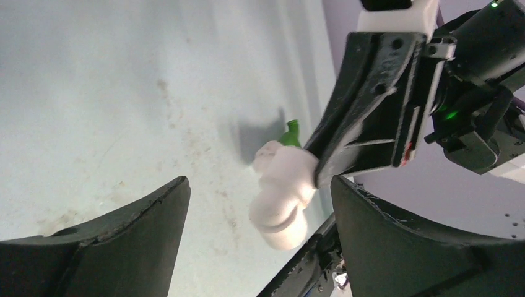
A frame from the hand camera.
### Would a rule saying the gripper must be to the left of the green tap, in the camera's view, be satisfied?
yes

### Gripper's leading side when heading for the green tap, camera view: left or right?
right

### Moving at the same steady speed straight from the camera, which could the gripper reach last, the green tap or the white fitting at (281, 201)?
the green tap

